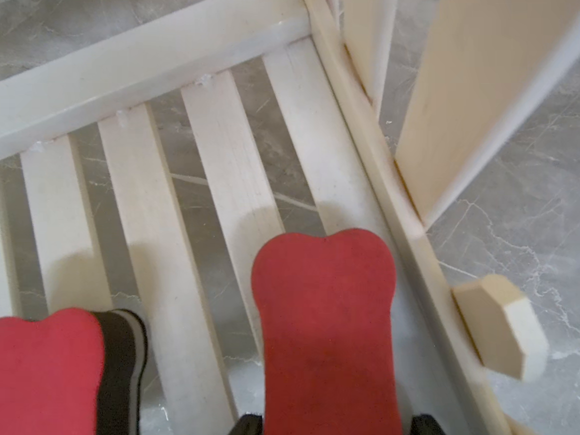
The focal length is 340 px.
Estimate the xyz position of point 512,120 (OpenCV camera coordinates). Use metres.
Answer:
(0.031, -0.013, 0.045)

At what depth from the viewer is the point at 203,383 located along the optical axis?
0.106m

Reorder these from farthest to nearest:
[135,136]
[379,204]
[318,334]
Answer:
[135,136] → [379,204] → [318,334]

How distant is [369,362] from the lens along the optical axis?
0.082 metres

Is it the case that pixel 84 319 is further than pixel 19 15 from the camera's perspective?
No

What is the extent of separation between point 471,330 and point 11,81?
0.564ft

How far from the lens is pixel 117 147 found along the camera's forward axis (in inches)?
5.25

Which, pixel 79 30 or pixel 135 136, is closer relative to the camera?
pixel 135 136

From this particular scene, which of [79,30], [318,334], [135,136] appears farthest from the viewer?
[79,30]

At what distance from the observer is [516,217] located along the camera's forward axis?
0.227 meters

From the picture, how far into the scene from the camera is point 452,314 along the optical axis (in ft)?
0.276

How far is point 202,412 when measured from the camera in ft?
0.340

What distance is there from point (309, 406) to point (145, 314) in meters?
0.064

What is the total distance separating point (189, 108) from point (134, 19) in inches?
9.70

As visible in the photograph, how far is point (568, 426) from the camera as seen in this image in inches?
7.41

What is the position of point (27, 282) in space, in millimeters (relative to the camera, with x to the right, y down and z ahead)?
(-92, 22, 131)

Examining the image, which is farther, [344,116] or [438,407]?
[344,116]

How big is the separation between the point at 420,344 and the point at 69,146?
0.140 meters

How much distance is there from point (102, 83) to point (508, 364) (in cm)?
15.1

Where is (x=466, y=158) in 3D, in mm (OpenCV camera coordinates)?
(31, -10, 57)

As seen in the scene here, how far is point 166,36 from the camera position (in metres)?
0.133

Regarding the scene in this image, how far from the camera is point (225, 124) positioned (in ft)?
0.423

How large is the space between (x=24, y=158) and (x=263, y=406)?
181 millimetres
